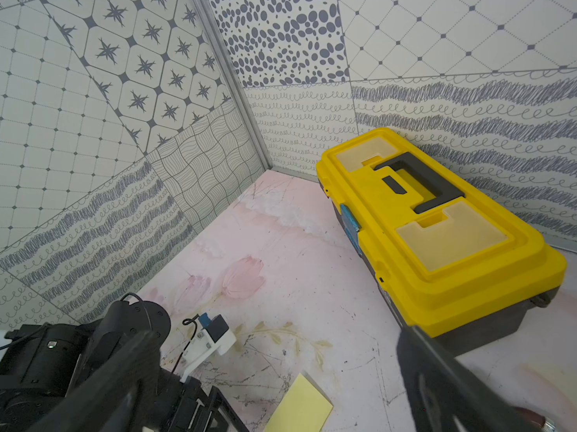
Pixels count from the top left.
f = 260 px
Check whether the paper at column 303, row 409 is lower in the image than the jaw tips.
yes
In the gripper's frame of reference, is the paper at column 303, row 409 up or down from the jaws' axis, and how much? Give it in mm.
down 354
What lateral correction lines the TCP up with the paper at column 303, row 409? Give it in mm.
right 40
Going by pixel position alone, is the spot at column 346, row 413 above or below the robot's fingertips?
below
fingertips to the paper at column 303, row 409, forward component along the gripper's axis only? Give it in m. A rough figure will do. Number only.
0.15
